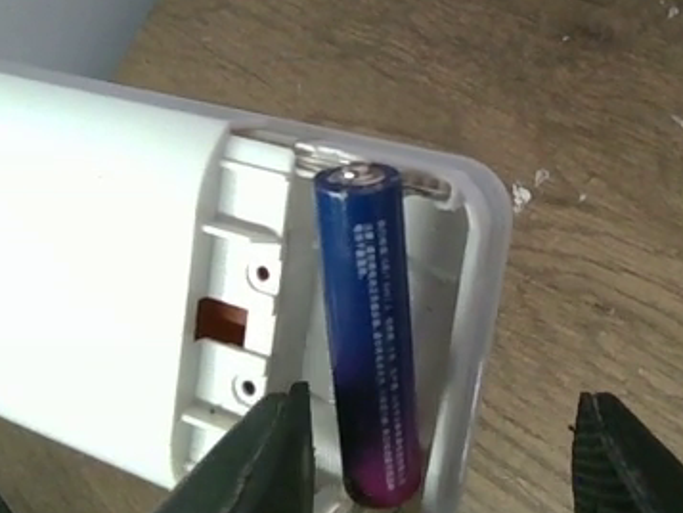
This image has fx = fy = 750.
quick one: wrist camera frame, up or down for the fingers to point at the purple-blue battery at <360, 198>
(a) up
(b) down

(a)

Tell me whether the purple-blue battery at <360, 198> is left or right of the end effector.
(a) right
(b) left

(b)

